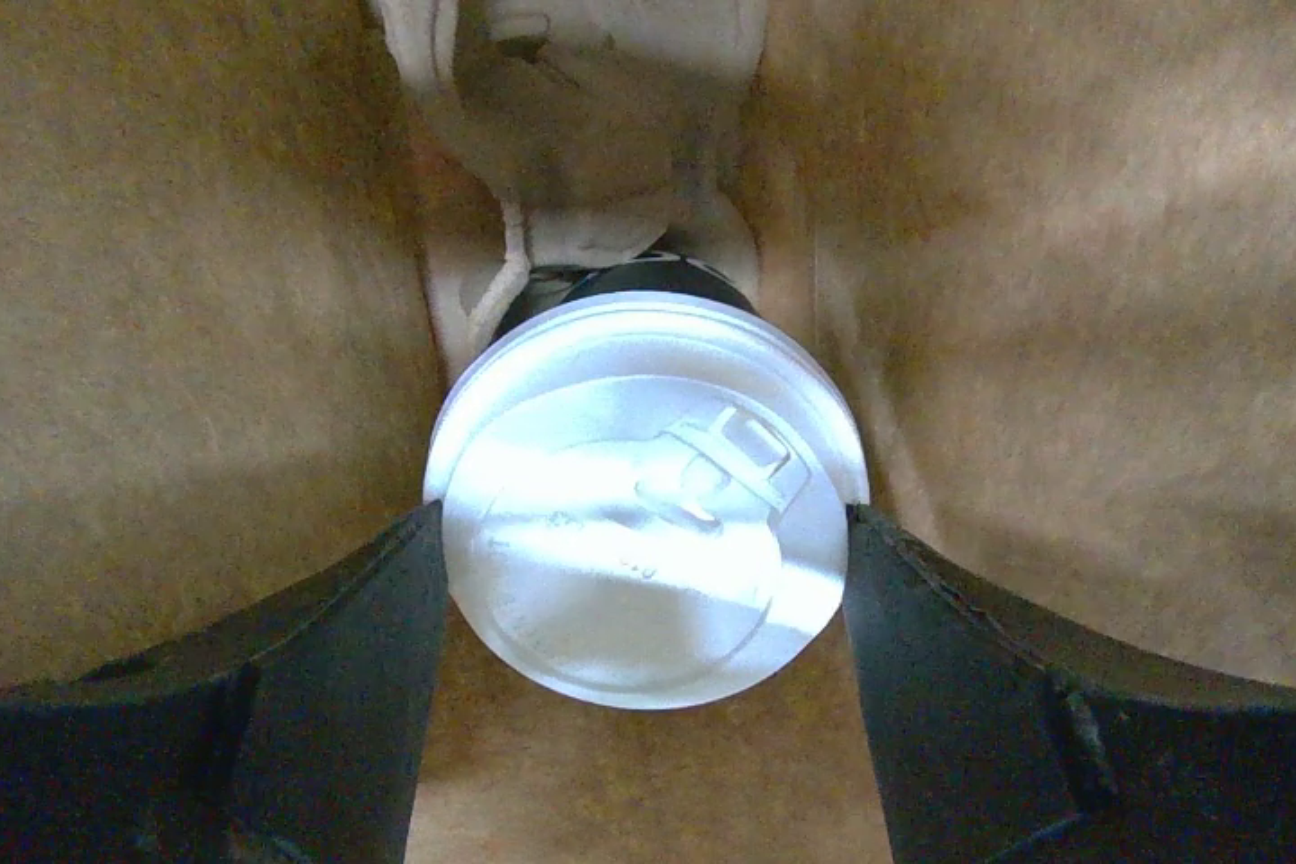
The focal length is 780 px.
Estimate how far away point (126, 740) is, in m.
0.057
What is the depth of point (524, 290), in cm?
24.1
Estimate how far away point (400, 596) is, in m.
0.116
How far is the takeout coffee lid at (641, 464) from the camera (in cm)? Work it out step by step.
Real span ≈ 8.3 cm
Edges: (599, 293), (700, 704)
Apparent span = √((700 − 599)² + (704 − 293)²) = 423 px
Distance from the camera = focal length × real span ÷ apparent span = 780 × 8.3 ÷ 423 = 15.3 cm
